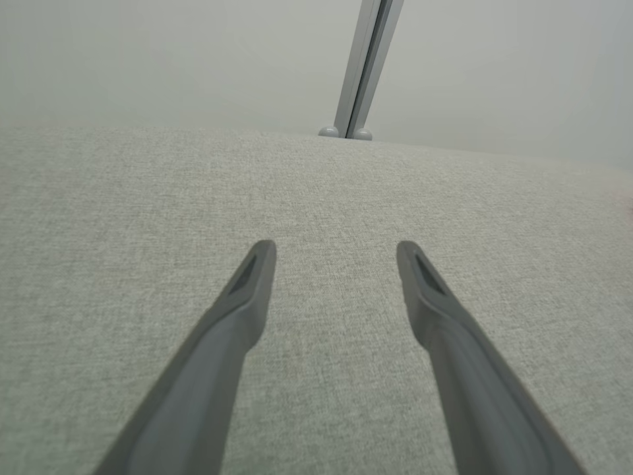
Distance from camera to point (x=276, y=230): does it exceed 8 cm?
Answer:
Yes
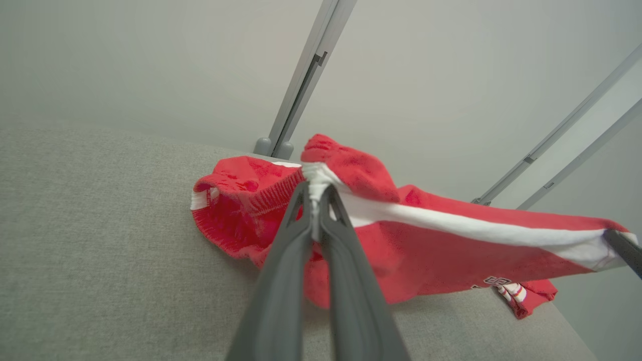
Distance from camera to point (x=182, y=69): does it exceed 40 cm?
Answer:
Yes
